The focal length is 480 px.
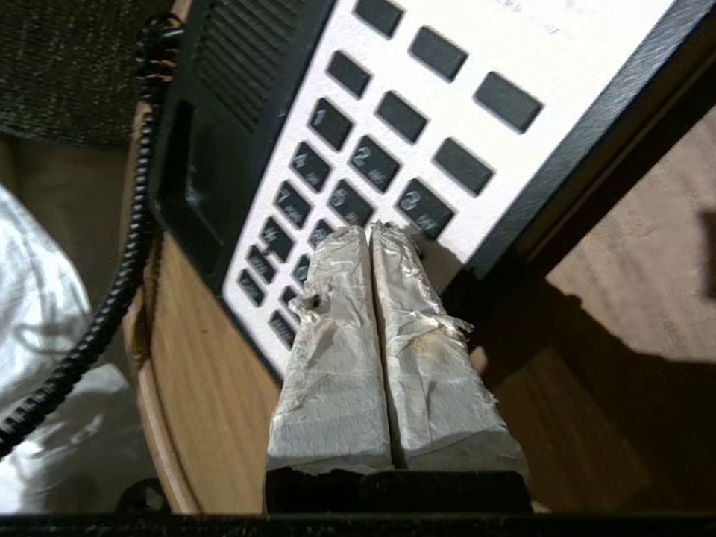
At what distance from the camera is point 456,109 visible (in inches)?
5.04

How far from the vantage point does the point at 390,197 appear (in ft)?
0.476

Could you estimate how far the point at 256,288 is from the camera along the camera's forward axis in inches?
7.54

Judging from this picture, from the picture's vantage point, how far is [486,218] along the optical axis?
126 millimetres

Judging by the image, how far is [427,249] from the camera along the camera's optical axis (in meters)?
0.139

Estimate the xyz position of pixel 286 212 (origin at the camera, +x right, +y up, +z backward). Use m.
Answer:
(-0.027, 0.020, -0.174)

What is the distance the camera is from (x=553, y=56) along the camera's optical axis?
4.40 inches

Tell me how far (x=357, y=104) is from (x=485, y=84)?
41 mm

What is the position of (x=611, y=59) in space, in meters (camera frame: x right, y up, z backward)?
(0.052, 0.043, -0.104)

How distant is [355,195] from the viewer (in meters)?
0.153

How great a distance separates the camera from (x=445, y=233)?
136mm

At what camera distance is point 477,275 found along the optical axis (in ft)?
0.432

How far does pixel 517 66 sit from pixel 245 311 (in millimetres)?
133

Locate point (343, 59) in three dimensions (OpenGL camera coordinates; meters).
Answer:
(-0.005, 0.063, -0.147)
